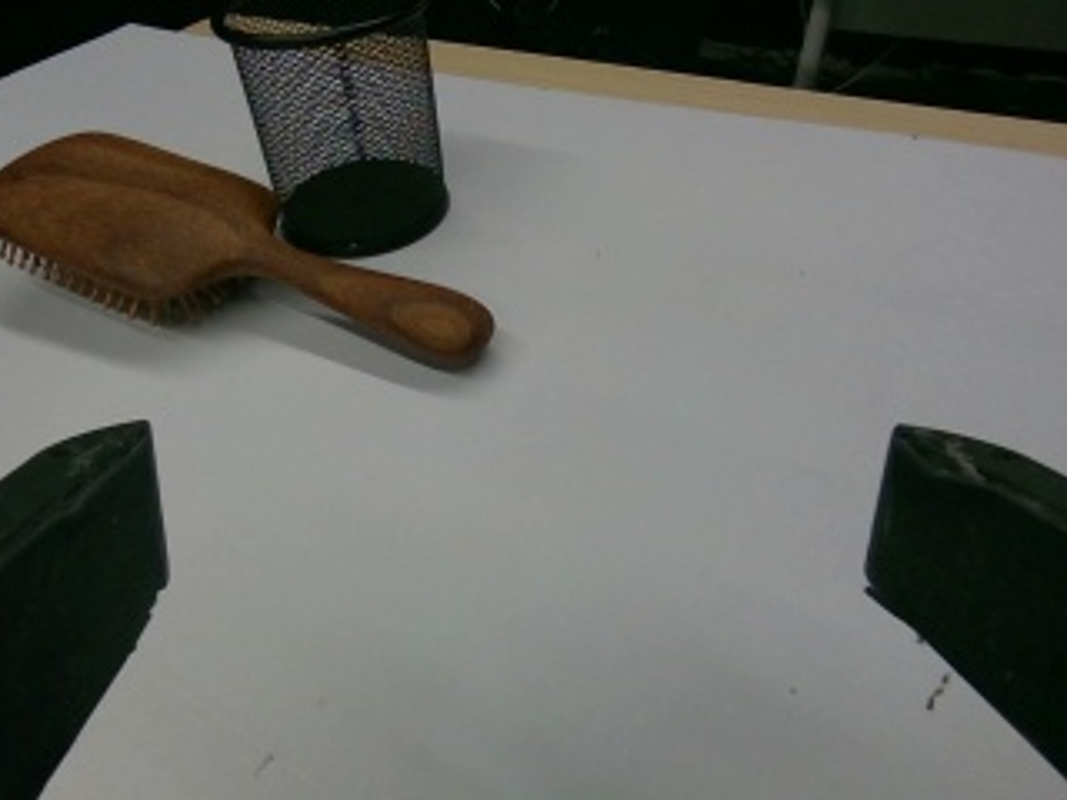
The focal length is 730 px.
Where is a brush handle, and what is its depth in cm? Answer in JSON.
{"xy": [431, 321], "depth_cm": 25.6}
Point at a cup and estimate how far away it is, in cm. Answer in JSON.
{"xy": [328, 55], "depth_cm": 26.5}
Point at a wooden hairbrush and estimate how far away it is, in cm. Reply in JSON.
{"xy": [135, 225], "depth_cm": 28.6}
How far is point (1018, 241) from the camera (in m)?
0.29
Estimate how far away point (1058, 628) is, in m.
0.07
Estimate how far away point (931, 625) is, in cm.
7.8
